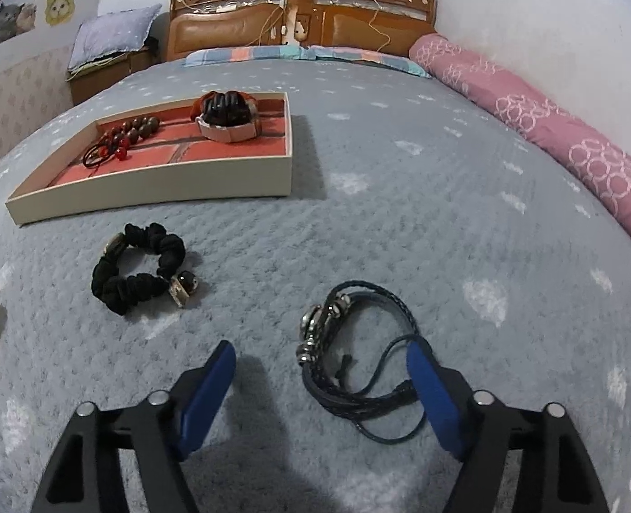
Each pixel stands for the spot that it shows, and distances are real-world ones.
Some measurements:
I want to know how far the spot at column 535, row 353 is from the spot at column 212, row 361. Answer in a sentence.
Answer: In the real scene, the spot at column 535, row 353 and the spot at column 212, row 361 are separated by 17.4 cm, point to point.
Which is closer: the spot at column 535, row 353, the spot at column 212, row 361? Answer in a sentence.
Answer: Of the spot at column 535, row 353 and the spot at column 212, row 361, the shallower in depth is the spot at column 212, row 361.
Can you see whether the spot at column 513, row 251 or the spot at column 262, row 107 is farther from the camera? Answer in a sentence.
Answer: Of the spot at column 513, row 251 and the spot at column 262, row 107, the one with the larger depth is the spot at column 262, row 107.
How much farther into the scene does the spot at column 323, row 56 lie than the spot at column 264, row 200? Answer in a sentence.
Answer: The range offset of the spot at column 323, row 56 beyond the spot at column 264, row 200 is 92.5 cm.
